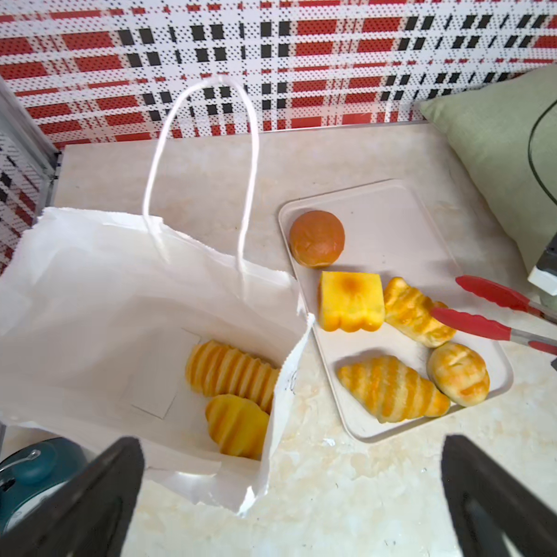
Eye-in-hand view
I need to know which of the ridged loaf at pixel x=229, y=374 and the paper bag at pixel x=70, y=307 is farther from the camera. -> ridged loaf
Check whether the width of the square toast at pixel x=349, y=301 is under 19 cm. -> yep
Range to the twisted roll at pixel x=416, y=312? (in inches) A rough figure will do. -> 18
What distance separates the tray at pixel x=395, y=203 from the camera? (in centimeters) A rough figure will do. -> 59
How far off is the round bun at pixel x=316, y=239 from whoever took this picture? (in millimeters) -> 493
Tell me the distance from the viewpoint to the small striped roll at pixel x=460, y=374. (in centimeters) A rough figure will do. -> 41
